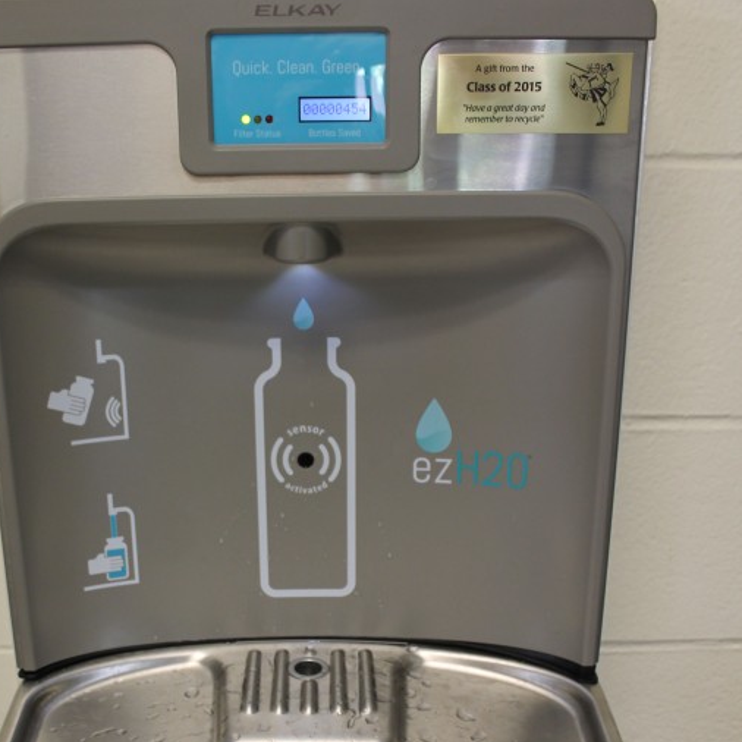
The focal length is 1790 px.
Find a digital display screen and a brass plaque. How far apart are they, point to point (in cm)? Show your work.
Digital display screen: pixel (298, 88), depth ~ 114.6 cm
Brass plaque: pixel (534, 93), depth ~ 114.5 cm
Offset across the image ~ 15.1 cm
Depth offset = 114.6 - 114.5 = 0.1 cm
Straight-line distance = sqrt(offset across the image**2 + depth offset**2) = sqrt(15.1**2 + 0.1**2) = 15.1 cm
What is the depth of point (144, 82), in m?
1.140
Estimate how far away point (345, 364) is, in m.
1.253
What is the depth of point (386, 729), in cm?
127.3
